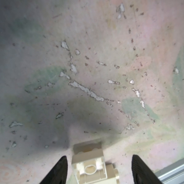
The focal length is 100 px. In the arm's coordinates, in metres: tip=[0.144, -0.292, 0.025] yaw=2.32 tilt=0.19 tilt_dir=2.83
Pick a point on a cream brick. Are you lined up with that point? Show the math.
Cream brick: at (90, 165)
Where the gripper would land: (96, 144)
Offset right in the picture ~ -0.008 m
Offset up in the picture ~ -0.014 m
Picture right, in the arm's axes = (cos(yaw), sin(yaw)) = (cos(2.32), sin(2.32)) = (-0.681, 0.732)
Picture up, in the arm's axes = (-sin(yaw), cos(yaw)) = (-0.732, -0.681)
Move = offset right * picture right + offset up * picture up = -0.008 * (-0.681, 0.732) + (-0.014) * (-0.732, -0.681) = (0.016, 0.004) m
Target = tip + move = (0.144, -0.292) + (0.016, 0.004) = (0.160, -0.288) m
Distance to move = sqrt(0.016**2 + 0.004**2) = 0.016 m
Lined up (within 0.02 m)? 0.016 < 0.02, so yes
